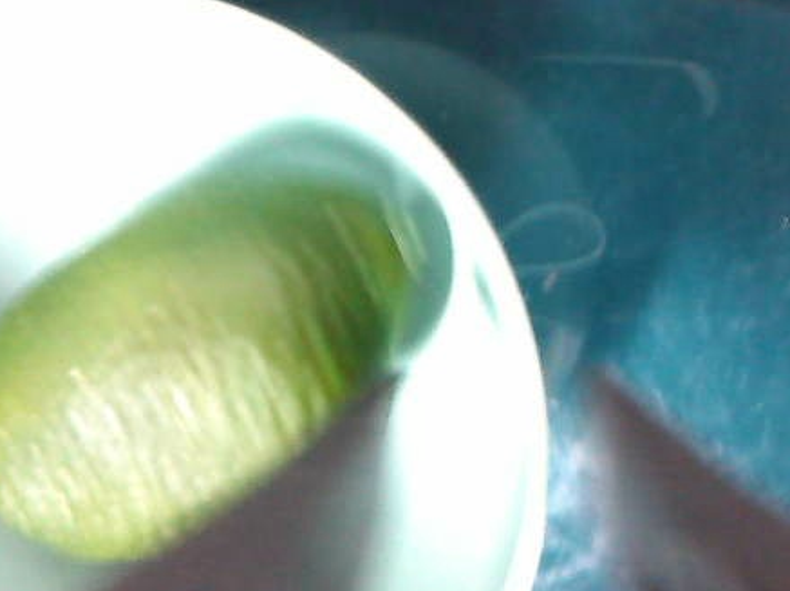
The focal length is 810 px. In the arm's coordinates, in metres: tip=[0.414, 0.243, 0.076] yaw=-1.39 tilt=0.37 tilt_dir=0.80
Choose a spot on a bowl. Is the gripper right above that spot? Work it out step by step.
Bowl: pixel (114, 73)
Spot straight below the gripper: (496, 394)
Offset right in the picture ~ -0.057 m
Offset up in the picture ~ 0.047 m
Picture right, in the arm's axes = (cos(yaw), sin(yaw)) = (cos(-1.39), sin(-1.39)) = (0.180, -0.984)
Picture up, in the arm's axes = (-sin(yaw), cos(yaw)) = (0.984, 0.180)
Move = offset right * picture right + offset up * picture up = -0.057 * (0.180, -0.984) + 0.047 * (0.984, 0.180) = (0.036, 0.065) m
New position = tip + move = (0.414, 0.243) + (0.036, 0.065) = (0.450, 0.308) m
Length of the move = sqrt(0.036**2 + 0.065**2) = 0.074 m
Lined up (within 0.02 m)? 0.074 >= 0.02, so no
